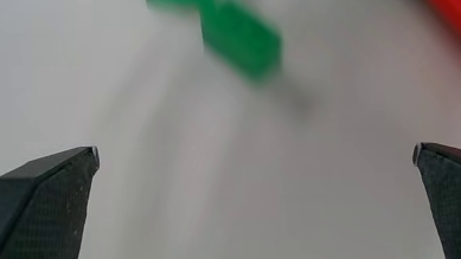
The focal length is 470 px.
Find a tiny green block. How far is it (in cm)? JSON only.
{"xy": [236, 34], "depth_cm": 19.7}
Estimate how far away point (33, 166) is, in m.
0.08
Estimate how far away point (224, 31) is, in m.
0.20
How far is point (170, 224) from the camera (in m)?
0.16
